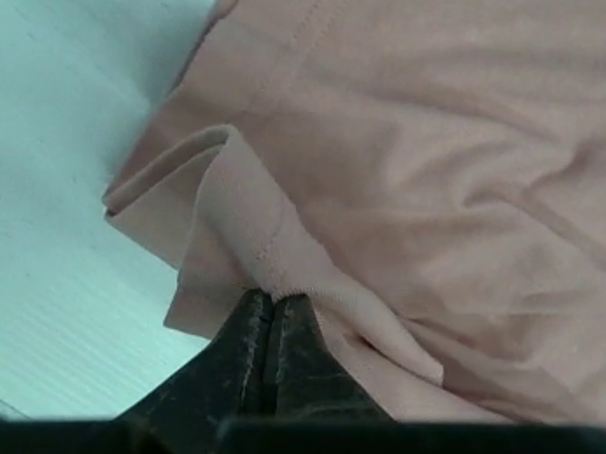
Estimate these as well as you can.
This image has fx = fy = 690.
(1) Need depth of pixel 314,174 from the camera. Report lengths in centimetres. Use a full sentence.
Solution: The camera is separated from pixel 314,174 by 21.6 cm.
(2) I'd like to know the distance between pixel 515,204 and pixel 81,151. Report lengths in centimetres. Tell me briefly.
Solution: Straight-line distance, pixel 515,204 to pixel 81,151: 14.0 cm.
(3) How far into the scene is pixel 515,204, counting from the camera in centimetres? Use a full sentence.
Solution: The photo places pixel 515,204 at a depth of 22.4 cm.
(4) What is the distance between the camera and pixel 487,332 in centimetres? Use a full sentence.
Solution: The camera sees pixel 487,332 at a depth of 23.9 cm.
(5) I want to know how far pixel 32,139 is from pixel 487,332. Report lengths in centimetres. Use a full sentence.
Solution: distance from pixel 32,139 to pixel 487,332 is roughly 16.4 cm
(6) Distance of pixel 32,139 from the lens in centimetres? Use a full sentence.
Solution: Pixel 32,139 is at a depth of 21.3 cm.
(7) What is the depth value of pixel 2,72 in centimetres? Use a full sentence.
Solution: The distance between the lens and pixel 2,72 is 20.4 cm.
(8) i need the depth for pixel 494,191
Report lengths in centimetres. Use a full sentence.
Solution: Pixel 494,191 has a depth from the camera of 22.1 cm.
